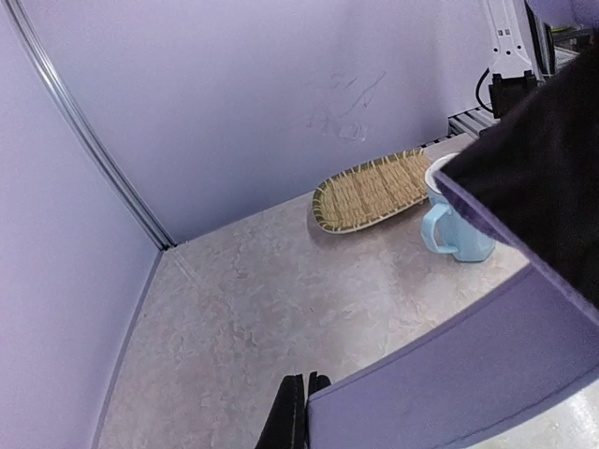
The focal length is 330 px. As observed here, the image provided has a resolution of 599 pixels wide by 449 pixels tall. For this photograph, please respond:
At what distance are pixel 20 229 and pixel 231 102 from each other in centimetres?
46.4

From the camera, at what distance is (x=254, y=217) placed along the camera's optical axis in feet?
2.195

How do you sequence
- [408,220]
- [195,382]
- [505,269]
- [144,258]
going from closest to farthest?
[505,269] < [195,382] < [408,220] < [144,258]

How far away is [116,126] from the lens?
63.1cm

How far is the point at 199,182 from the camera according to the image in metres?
0.724

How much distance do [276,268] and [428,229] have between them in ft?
0.876

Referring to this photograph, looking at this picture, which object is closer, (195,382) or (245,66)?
(195,382)

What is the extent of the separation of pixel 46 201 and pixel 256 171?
444 millimetres

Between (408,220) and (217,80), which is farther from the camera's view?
(217,80)

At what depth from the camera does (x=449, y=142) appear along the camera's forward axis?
0.577m

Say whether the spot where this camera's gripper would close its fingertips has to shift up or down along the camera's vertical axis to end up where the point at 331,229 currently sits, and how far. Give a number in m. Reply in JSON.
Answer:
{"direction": "up", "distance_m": 0.044}

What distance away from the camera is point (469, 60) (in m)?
0.582

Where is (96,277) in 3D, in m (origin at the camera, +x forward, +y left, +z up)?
(0.544, 0.388, -0.099)

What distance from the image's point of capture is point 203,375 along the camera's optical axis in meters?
0.396

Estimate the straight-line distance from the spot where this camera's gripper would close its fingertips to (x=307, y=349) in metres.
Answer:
0.290

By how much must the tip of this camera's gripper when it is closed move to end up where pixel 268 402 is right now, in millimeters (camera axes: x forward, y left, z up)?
(235, 37, -146)

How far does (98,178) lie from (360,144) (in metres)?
0.584

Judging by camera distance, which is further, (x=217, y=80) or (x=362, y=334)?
(x=217, y=80)

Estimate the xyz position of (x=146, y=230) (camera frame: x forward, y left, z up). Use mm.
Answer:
(750, 376, -13)

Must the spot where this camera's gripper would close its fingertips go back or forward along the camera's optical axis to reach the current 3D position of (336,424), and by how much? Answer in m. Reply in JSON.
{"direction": "back", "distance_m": 0.028}

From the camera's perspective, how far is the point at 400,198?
49.4cm

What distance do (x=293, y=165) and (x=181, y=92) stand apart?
0.942 feet

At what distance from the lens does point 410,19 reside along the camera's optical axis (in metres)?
0.539

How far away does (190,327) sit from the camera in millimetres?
482

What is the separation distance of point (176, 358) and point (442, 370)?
465 millimetres

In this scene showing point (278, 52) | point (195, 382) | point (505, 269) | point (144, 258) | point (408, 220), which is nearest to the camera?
point (505, 269)

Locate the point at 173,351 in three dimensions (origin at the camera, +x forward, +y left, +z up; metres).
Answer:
(0.454, 0.193, -0.192)
